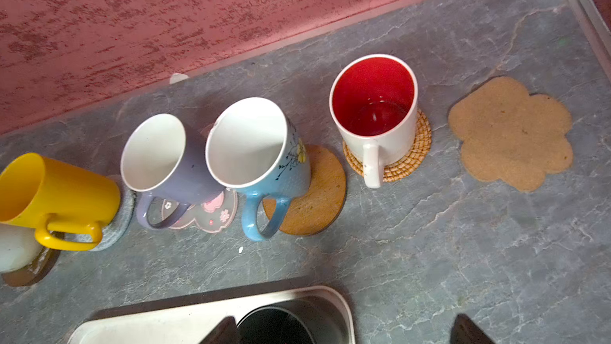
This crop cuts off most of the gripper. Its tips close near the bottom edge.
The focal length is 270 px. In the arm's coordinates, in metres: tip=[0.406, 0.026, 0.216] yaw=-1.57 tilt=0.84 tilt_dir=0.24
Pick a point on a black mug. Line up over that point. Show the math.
Black mug: at (293, 333)
Going straight down, the gripper lands at: (389, 303)
Gap right in the picture ≈ -0.102 m
Gap up in the picture ≈ -0.029 m
Picture right, in the arm's axes = (cos(yaw), sin(yaw)) = (cos(-1.57), sin(-1.57)) = (0.001, -1.000)
Picture up, in the arm's axes = (-sin(yaw), cos(yaw)) = (1.000, 0.001)
Move = gap right × picture right + gap up × picture up = -0.102 × (0.001, -1.000) + (-0.029) × (1.000, 0.001) = (-0.029, 0.102) m
Goal = tip + move = (0.406, 0.026) + (-0.029, 0.102) = (0.377, 0.128) m
Length of the move = √((-0.029)² + 0.102²) = 0.106 m
Lined up to begin with (within 0.02 m)? 0.106 ≥ 0.02, so no
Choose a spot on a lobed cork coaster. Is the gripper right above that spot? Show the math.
Lobed cork coaster: at (511, 127)
Going straight down, the gripper lands at: (389, 303)
Gap right in the picture ≈ 0.142 m
Gap up in the picture ≈ 0.173 m
Picture right, in the arm's axes = (cos(yaw), sin(yaw)) = (cos(-1.57), sin(-1.57)) = (0.001, -1.000)
Picture up, in the arm's axes = (-sin(yaw), cos(yaw)) = (1.000, 0.001)
Move = gap right × picture right + gap up × picture up = 0.142 × (0.001, -1.000) + 0.173 × (1.000, 0.001) = (0.173, -0.142) m
Goal = tip + move = (0.406, 0.026) + (0.173, -0.142) = (0.579, -0.116) m
Length of the move = √(0.173² + (-0.142)²) = 0.224 m
Lined up (within 0.02 m)? 0.224 ≥ 0.02, so no
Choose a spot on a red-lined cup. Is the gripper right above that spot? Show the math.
Red-lined cup: at (374, 87)
Going straight down, the gripper lands at: (389, 303)
Gap right in the picture ≈ -0.001 m
Gap up in the picture ≈ 0.214 m
Picture right, in the arm's axes = (cos(yaw), sin(yaw)) = (cos(-1.57), sin(-1.57)) = (0.001, -1.000)
Picture up, in the arm's axes = (-sin(yaw), cos(yaw)) = (1.000, 0.001)
Move = gap right × picture right + gap up × picture up = -0.001 × (0.001, -1.000) + 0.214 × (1.000, 0.001) = (0.214, 0.001) m
Goal = tip + move = (0.406, 0.026) + (0.214, 0.001) = (0.620, 0.027) m
Length of the move = √(0.214² + 0.001²) = 0.214 m
Lined up (within 0.02 m)? 0.214 ≥ 0.02, so no
